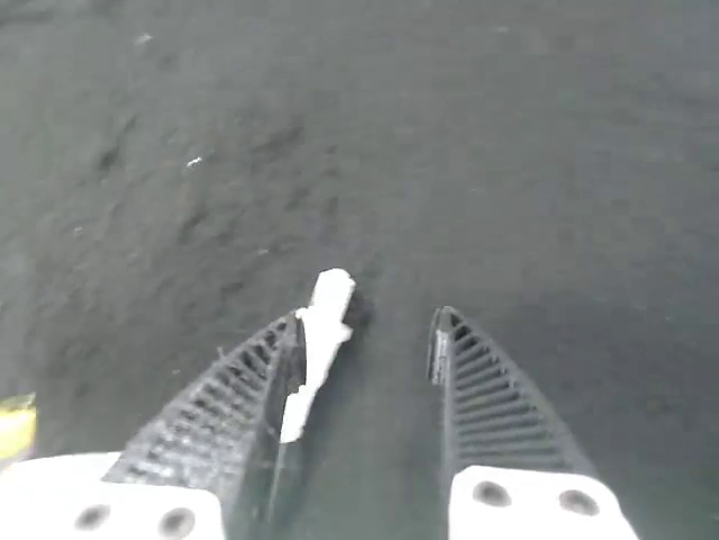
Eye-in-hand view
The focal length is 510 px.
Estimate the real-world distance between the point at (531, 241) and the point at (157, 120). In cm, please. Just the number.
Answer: 14.8
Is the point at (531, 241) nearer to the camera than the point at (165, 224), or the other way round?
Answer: point at (531, 241)
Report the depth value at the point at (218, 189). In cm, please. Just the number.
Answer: 19.0
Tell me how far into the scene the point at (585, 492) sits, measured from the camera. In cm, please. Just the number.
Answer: 7.5
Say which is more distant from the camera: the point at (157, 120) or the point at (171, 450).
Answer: point at (157, 120)
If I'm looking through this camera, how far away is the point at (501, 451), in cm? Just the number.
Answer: 8.6
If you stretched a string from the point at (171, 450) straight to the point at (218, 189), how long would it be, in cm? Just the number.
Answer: 12.2
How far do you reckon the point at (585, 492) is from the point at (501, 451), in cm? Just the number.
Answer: 1.4
